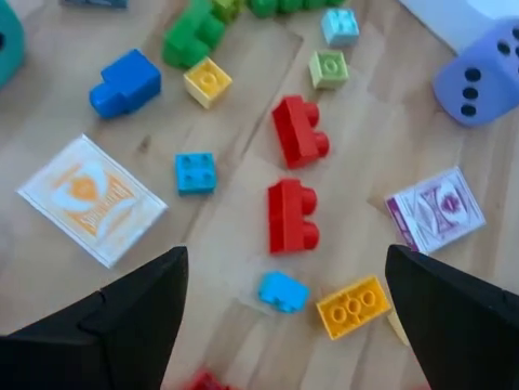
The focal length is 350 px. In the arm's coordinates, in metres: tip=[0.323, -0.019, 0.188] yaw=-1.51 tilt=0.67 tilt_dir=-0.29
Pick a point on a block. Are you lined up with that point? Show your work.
Block: at (353, 307)
Going straight down, the gripper lands at: (209, 282)
Gap right in the image ≈ 0.126 m
Gap up in the image ≈ -0.021 m
Image right, in the arm's axes = (cos(yaw), sin(yaw)) = (cos(-1.51), sin(-1.51)) = (0.061, -0.998)
Image up, in the arm's axes = (-sin(yaw), cos(yaw)) = (0.998, 0.061)
Move = gap right * image right + gap up * image up = 0.126 * (0.061, -0.998) + (-0.021) * (0.998, 0.061) = (-0.013, -0.127) m
Goal = tip + move = (0.323, -0.019) + (-0.013, -0.127) = (0.310, -0.146) m
Distance to move = sqrt((-0.013)^2 + (-0.127)^2) = 0.128 m
Lined up (within 0.02 m)? 0.128 >= 0.02, so no
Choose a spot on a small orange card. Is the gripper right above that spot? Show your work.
Small orange card: at (83, 191)
Going straight down, the gripper lands at: (209, 282)
Gap right in the image ≈ -0.103 m
Gap up in the image ≈ 0.067 m
Image right, in the arm's axes = (cos(yaw), sin(yaw)) = (cos(-1.51), sin(-1.51)) = (0.061, -0.998)
Image up, in the arm's axes = (-sin(yaw), cos(yaw)) = (0.998, 0.061)
Move = gap right * image right + gap up * image up = -0.103 * (0.061, -0.998) + 0.067 * (0.998, 0.061) = (0.061, 0.107) m
Goal = tip + move = (0.323, -0.019) + (0.061, 0.107) = (0.384, 0.088) m
Distance to move = sqrt(0.061^2 + 0.107^2) = 0.123 m
Lined up (within 0.02 m)? 0.123 >= 0.02, so no
